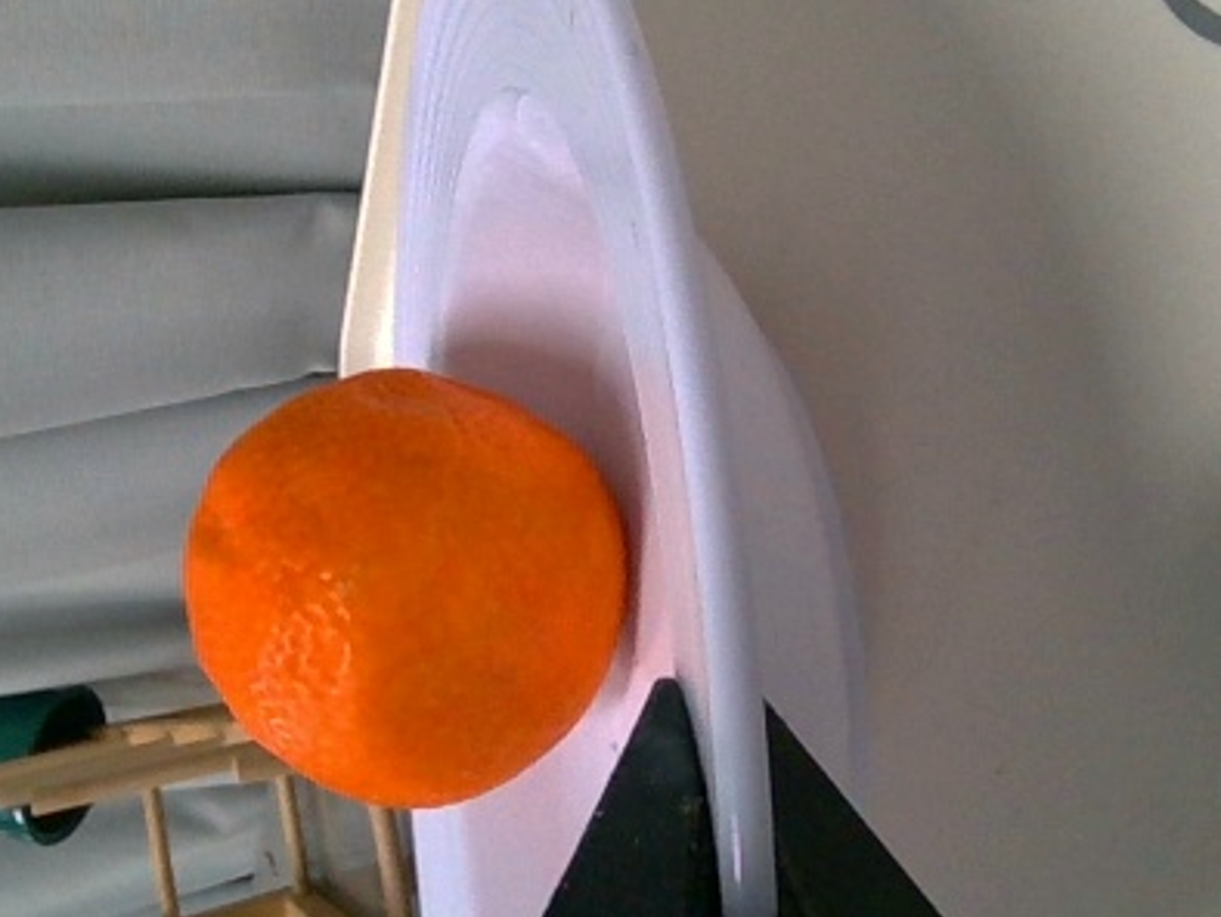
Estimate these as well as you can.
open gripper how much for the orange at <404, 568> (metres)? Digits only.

0.057

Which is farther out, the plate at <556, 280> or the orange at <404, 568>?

plate

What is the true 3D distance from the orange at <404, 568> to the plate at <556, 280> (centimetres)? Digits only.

6.3

